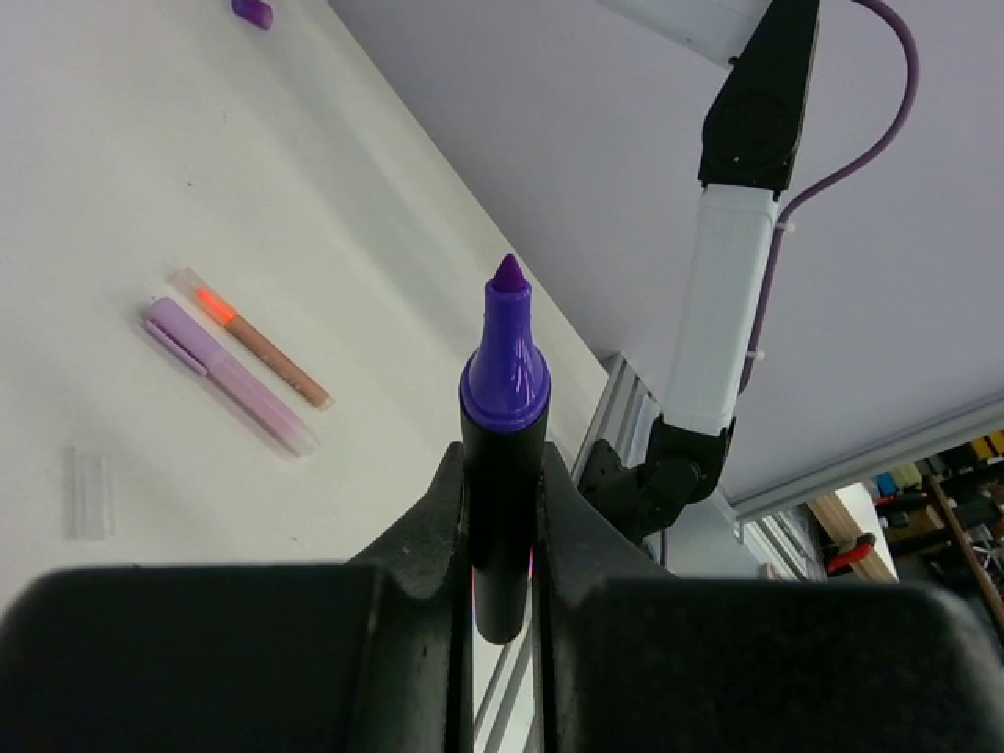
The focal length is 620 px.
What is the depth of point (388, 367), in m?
0.471
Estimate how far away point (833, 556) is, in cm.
110.7
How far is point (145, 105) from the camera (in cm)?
40.8
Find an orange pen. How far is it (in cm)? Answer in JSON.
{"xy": [185, 281], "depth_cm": 36.7}
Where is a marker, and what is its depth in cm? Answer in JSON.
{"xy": [507, 377], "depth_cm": 10.3}
